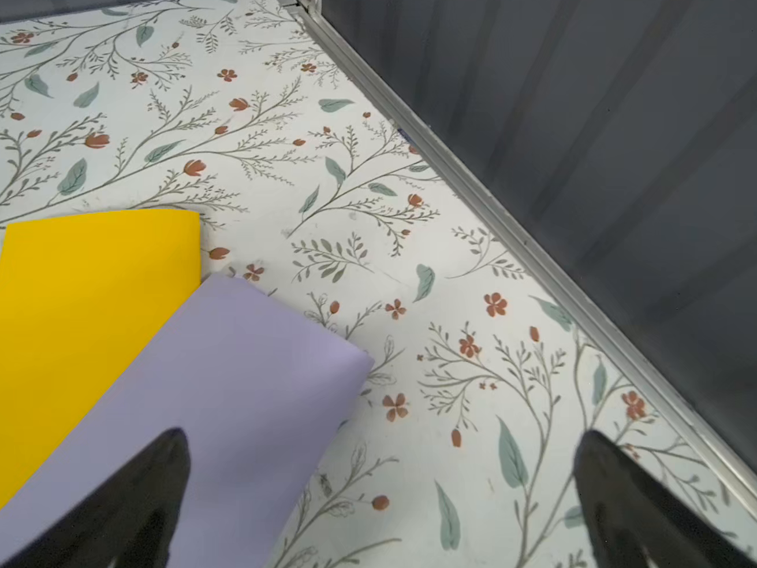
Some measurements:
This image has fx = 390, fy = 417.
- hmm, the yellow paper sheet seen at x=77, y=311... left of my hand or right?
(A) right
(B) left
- (B)
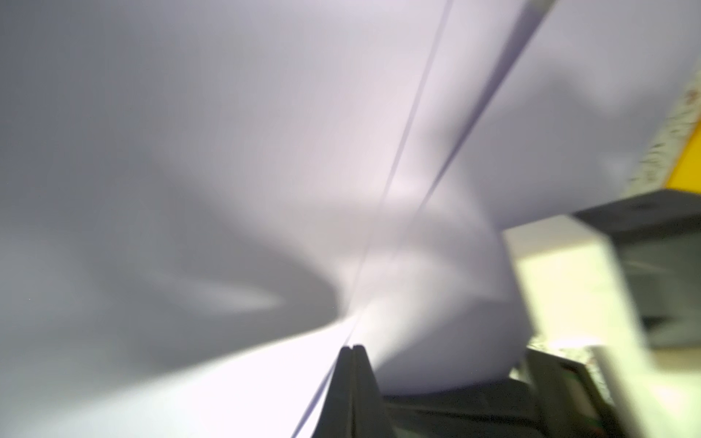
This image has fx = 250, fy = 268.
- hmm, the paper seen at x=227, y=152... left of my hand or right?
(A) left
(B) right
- (A)
